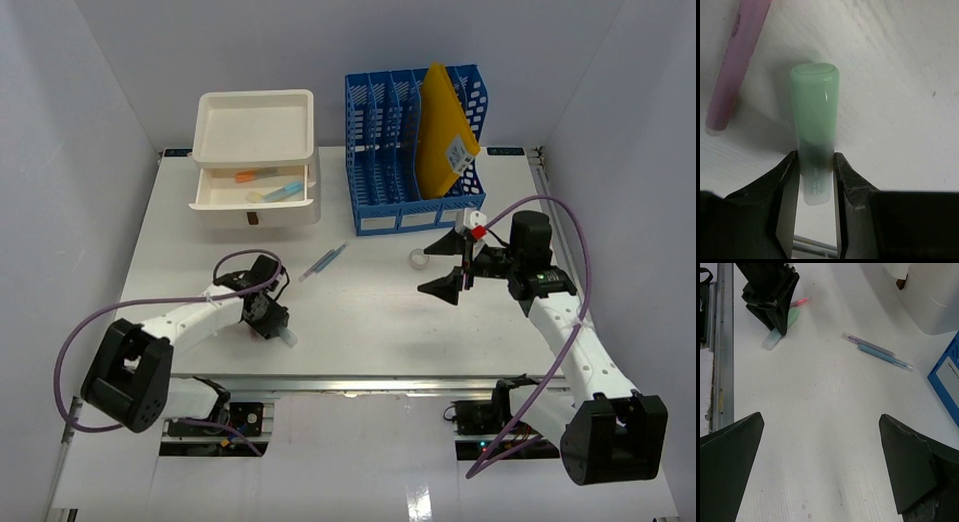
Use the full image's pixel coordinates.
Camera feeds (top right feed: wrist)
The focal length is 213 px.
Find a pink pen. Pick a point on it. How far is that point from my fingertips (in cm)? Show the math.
Where the fingertips would meet: at (816, 155), depth ≈ 14.9 cm
Pink pen: at (736, 59), depth ≈ 10.2 cm
Ahead = object depth − fingertip depth = 10.2 − 14.9 = -4.7 cm
Right of the fingertips ≈ -3.7 cm
Down from the fingertips ≈ -5.2 cm
Straight-line distance = √(ahead² + right² + down²) = √((-4.7)² + (-3.7)² + (-5.2)²) = 7.9 cm
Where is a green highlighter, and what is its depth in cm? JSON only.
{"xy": [815, 110], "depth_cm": 11.0}
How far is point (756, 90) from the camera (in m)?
0.117
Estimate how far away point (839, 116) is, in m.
0.140
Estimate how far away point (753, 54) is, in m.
0.104
